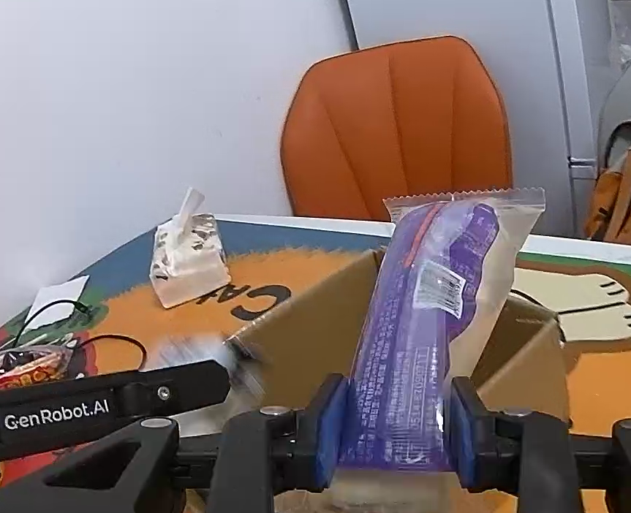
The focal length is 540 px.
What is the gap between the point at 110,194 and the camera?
0.893 meters

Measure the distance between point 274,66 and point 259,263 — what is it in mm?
604

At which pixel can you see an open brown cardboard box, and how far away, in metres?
[527, 353], 0.255 metres

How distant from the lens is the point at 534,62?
3.293 feet

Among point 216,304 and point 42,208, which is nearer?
point 216,304

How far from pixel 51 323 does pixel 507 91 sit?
96.6cm

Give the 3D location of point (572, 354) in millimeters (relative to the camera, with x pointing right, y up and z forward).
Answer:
(193, -76, 379)

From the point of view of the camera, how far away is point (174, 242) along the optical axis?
63.2cm

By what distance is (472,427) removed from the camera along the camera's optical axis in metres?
0.098

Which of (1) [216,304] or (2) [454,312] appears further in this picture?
(1) [216,304]

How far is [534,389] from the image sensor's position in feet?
0.867

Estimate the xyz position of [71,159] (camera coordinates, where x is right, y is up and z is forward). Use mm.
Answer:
(-408, 157, 833)

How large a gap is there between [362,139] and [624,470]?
3.661 ft

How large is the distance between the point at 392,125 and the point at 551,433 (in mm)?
1104

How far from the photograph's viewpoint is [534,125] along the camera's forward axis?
3.517 ft

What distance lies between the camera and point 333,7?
1213 mm

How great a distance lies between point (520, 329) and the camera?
0.295m

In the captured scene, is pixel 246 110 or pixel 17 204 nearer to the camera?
pixel 17 204

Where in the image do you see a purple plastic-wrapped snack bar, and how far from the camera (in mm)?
(416, 329), 135 mm
